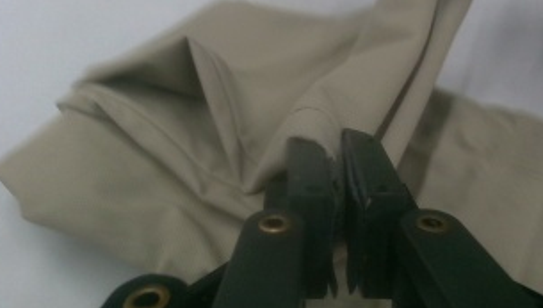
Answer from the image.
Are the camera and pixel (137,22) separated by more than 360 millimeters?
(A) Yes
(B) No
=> (B) No
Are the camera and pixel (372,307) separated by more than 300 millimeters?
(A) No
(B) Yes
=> (A) No
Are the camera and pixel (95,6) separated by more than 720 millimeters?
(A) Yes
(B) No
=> (B) No
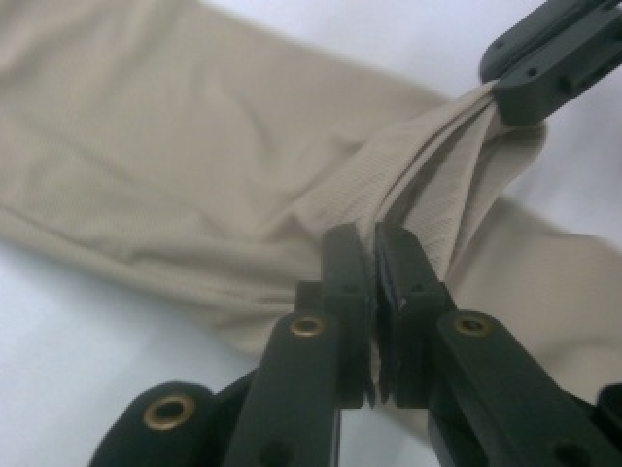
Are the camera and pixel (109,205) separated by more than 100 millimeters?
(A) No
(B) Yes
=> (B) Yes
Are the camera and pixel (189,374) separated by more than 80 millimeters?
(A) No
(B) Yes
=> (B) Yes
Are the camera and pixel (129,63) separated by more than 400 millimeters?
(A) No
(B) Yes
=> (A) No
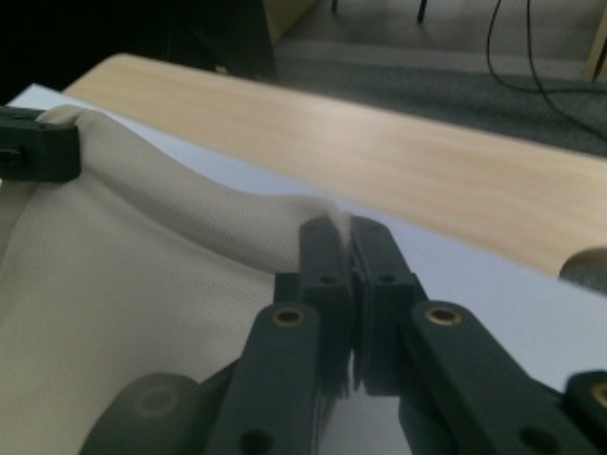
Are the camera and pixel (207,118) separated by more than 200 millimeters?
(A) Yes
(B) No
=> (A) Yes
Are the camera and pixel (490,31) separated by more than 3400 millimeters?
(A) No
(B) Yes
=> (A) No
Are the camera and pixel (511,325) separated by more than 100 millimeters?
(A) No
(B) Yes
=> (B) Yes
